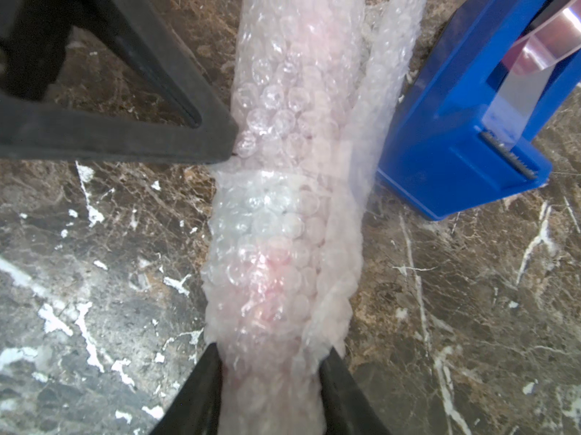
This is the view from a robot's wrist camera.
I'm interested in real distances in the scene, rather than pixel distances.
[INFO] point-to-point distance pixel (52, 278)–pixel (2, 208): 4.2 cm
[INFO] pixel (2, 208) depth from viewpoint: 11.1 cm
[INFO] line length pixel (475, 276) to pixel (299, 372): 17.0 cm
[INFO] lens-to-pixel (312, 330) distance: 8.1 cm
[INFO] depth reading for pixel (219, 31): 15.2 cm
[INFO] depth reading for pixel (52, 278): 11.5 cm
